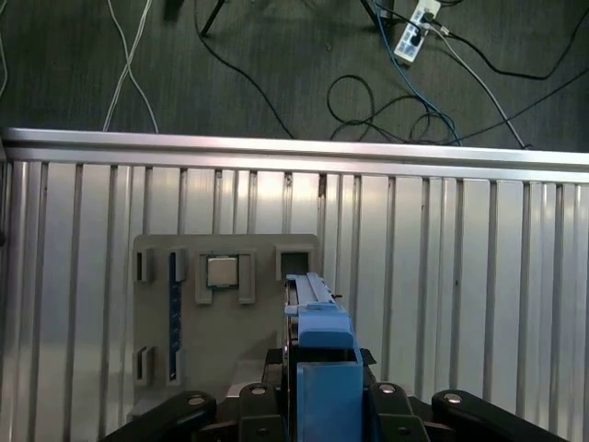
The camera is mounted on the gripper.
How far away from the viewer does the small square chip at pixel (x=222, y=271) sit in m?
0.399
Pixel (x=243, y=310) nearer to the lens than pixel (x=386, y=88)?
Yes
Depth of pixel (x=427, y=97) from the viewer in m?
1.282
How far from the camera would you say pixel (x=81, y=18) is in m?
1.274
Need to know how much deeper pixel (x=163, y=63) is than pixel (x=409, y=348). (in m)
0.854
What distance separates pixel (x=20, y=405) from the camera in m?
0.411
